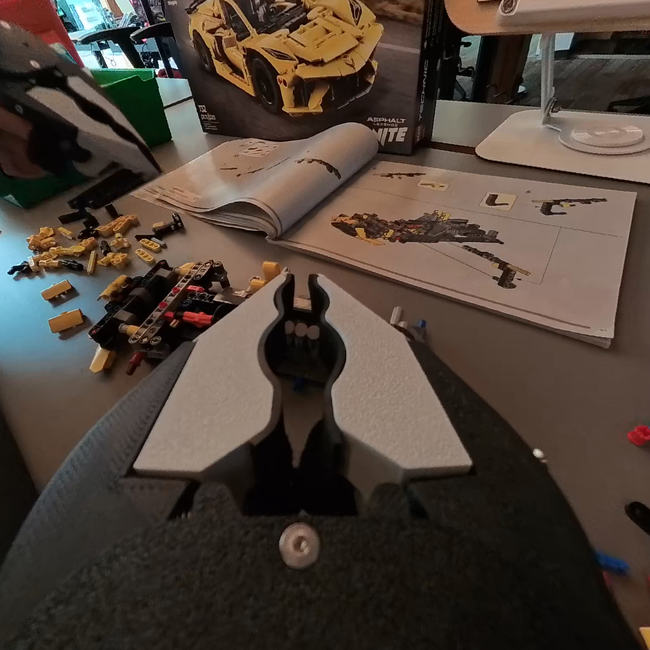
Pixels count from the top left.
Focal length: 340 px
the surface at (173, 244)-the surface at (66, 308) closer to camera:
surface at (66, 308)
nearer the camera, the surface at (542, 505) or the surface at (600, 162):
surface at (542, 505)
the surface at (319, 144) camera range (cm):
37
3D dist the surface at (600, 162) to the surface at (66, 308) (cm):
53
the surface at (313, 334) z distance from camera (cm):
20
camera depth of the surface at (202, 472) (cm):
6
